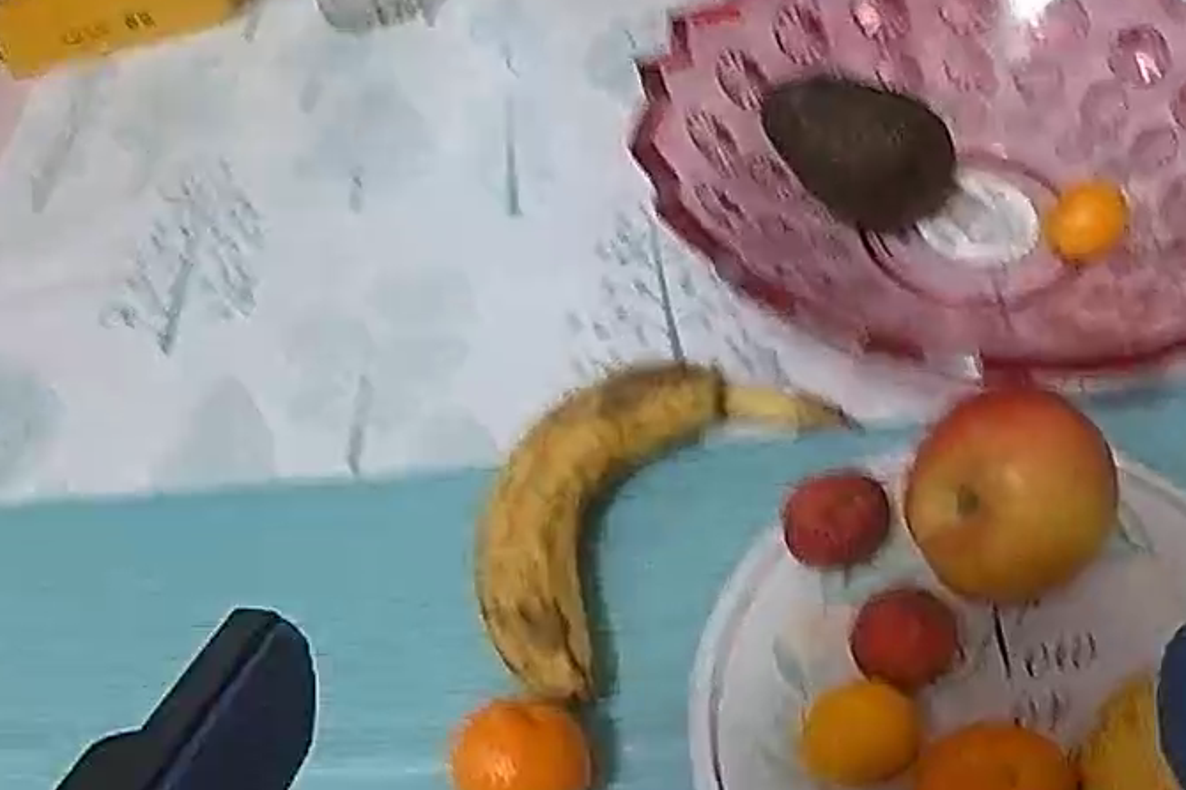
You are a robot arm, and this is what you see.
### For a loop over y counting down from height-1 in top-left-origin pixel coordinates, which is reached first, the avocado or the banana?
the banana

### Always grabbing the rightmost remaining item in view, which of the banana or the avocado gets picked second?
the banana

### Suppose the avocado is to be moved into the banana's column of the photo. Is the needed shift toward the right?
no

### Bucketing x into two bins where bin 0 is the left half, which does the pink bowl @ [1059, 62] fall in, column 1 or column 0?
column 1

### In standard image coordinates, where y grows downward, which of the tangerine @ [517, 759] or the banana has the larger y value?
the tangerine

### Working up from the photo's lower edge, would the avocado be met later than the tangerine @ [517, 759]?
yes

